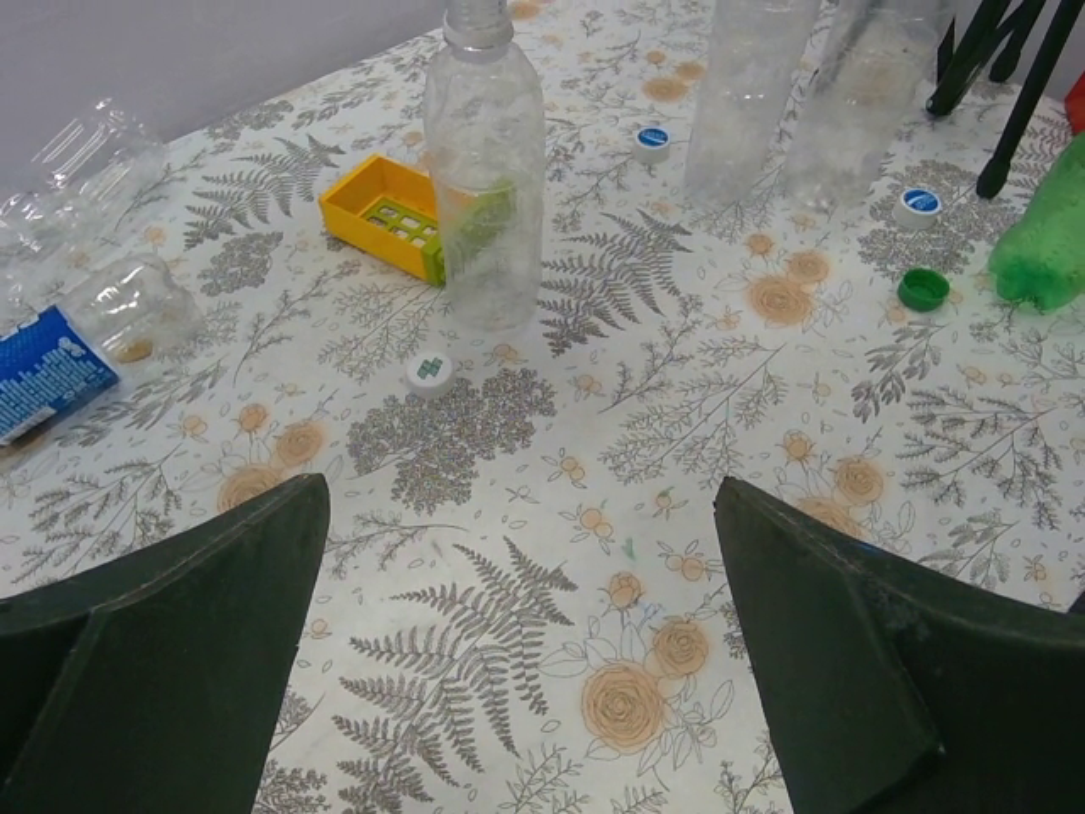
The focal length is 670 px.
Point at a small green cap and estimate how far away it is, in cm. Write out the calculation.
Pixel: (924, 289)
Edge pixels: (902, 279), (943, 300)
Apparent size = √((943 - 902)² + (300 - 279)²) = 46 px
Real size ≈ 3.0 cm
Depth = focal length · real size / apparent size = 670 · 3.0 / 46 = 43.7 cm
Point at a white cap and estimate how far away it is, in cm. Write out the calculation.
Pixel: (918, 211)
Edge pixels: (894, 209), (941, 209)
Apparent size = 941 - 894 = 47 px
Real size ≈ 3.3 cm
Depth = focal length · real size / apparent size = 670 · 3.3 / 47 = 47.0 cm
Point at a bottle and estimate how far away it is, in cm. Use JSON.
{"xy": [484, 92], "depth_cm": 31.3}
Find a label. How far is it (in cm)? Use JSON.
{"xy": [51, 373], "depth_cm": 38.6}
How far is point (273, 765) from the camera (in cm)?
31.0
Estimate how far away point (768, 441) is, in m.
0.398
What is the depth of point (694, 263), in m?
0.481
